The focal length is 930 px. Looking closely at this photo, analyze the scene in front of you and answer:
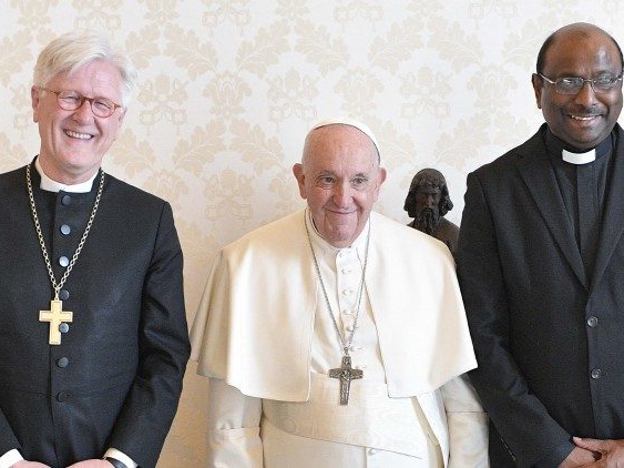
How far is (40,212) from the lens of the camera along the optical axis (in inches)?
99.2

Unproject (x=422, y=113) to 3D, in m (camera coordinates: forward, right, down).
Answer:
(3.51, 0.42, -0.46)

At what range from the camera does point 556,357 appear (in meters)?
2.65

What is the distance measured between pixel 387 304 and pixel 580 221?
62cm

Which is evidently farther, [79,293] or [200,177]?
[200,177]

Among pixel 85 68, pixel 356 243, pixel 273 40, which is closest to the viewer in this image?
pixel 85 68

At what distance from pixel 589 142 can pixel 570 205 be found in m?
0.20

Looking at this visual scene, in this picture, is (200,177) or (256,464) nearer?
(256,464)

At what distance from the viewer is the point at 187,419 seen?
3.58m

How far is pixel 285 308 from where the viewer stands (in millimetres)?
2858

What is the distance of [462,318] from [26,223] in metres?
1.30

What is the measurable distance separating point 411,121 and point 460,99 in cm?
20

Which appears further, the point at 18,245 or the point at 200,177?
the point at 200,177

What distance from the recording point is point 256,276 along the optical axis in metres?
2.91

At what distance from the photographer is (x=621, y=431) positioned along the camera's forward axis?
262 centimetres

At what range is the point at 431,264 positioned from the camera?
2907mm

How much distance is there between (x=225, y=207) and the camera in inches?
140

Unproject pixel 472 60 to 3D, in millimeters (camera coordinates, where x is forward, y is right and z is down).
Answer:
(3504, 609, -658)

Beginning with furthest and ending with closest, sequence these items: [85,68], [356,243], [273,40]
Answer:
[273,40]
[356,243]
[85,68]

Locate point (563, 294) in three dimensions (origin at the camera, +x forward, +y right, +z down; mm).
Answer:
(2640, 719, 173)

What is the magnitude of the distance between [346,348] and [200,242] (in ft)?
3.26

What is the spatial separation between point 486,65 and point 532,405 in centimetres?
143

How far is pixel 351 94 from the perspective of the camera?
3514 mm
